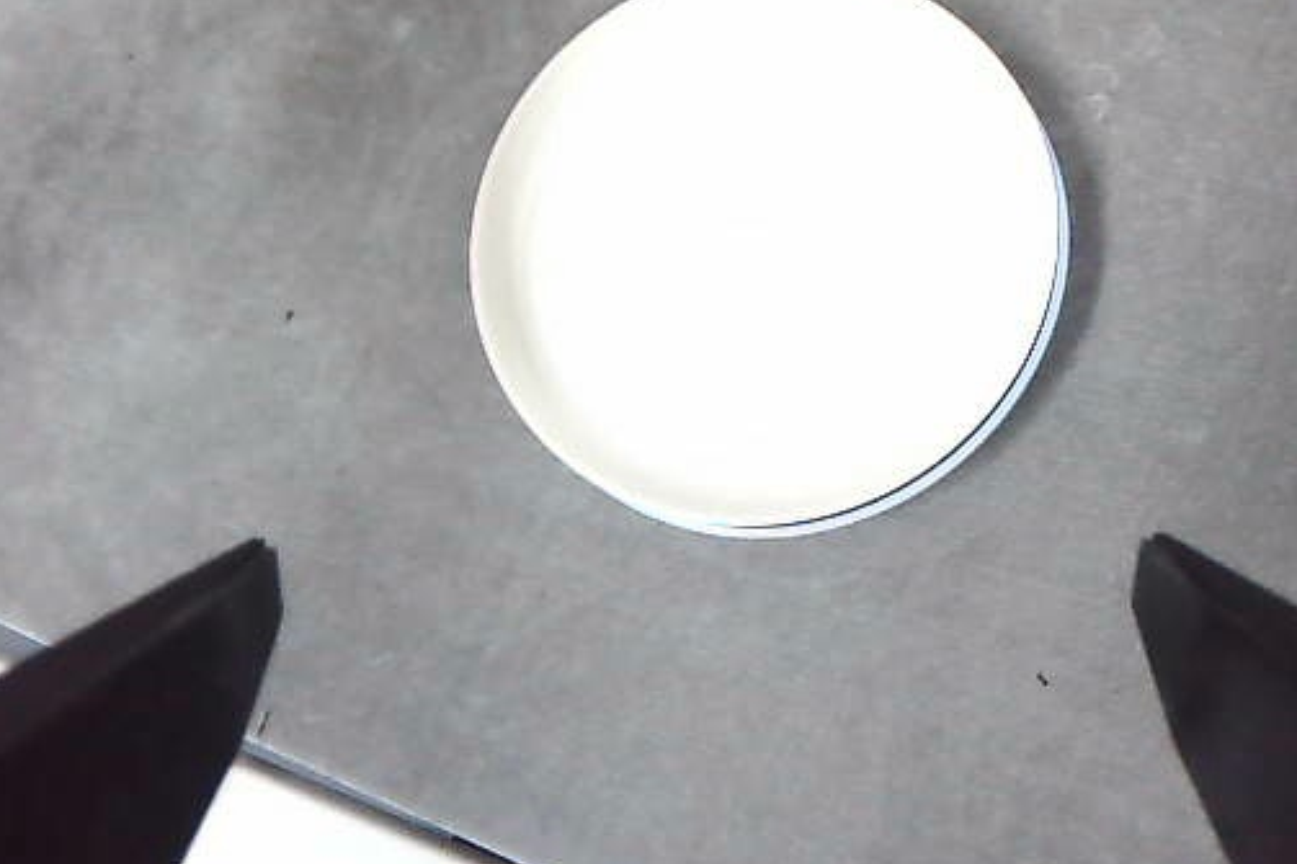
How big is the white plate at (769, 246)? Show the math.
Physical size ~ 20.1 cm
Edge pixels: (560, 456), (978, 38)
Size in the image = sqrt((978 - 560)**2 + (456 - 38)**2) = 591 px
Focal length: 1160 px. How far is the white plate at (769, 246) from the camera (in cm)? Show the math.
Distance from the camera = focal length * physical size / size in the image = 1160 * 20.1 / 591 = 39.5 cm
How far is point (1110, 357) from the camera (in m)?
0.381
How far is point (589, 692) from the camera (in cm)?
39.6
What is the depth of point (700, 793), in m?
0.374
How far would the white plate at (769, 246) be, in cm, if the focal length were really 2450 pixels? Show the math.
Distance from the camera = focal length * physical size / size in the image = 2450 * 20.1 / 591 = 83.3 cm
